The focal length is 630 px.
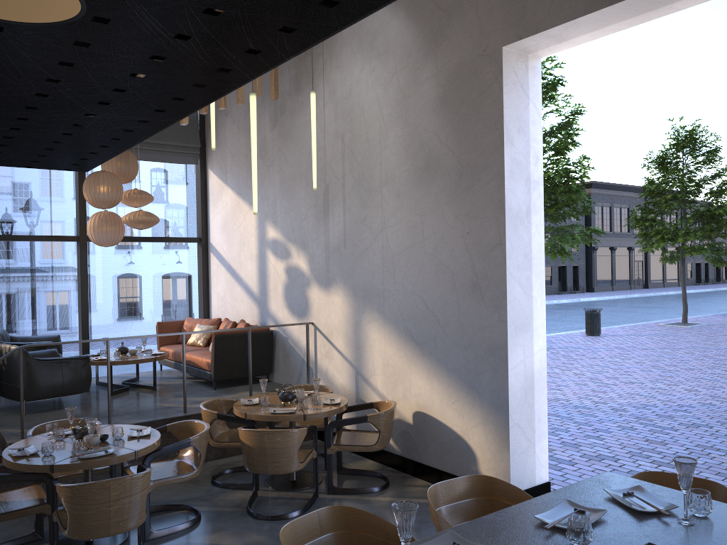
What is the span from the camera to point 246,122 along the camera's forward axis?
8912 millimetres

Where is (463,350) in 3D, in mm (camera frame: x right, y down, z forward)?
(887, 687, 5560)

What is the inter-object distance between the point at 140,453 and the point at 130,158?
4831 mm

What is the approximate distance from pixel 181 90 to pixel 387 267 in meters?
5.51

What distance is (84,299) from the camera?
899 cm

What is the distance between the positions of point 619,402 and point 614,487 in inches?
293

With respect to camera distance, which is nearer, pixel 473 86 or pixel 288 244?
pixel 473 86

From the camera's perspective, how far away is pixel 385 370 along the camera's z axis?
6.47 m

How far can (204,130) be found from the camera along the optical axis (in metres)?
10.1

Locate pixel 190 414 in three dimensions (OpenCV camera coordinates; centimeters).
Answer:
(-181, 149, 660)

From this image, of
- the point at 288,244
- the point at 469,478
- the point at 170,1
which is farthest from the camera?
the point at 288,244

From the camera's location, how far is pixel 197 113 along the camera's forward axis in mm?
10027

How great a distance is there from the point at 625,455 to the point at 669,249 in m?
50.3

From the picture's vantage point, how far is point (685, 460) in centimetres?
228

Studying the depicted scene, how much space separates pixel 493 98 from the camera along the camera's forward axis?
522 centimetres

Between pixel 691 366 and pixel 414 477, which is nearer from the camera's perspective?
pixel 414 477

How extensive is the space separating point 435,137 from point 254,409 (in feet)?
9.87

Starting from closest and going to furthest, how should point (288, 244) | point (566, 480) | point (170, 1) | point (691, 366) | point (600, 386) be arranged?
point (170, 1) → point (566, 480) → point (288, 244) → point (600, 386) → point (691, 366)

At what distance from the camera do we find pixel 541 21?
15.8 feet

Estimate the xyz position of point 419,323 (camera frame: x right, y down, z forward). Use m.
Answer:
(0.53, 0.49, 6.03)

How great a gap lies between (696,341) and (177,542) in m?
15.4

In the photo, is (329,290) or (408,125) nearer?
(408,125)

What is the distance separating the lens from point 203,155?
10.1 meters
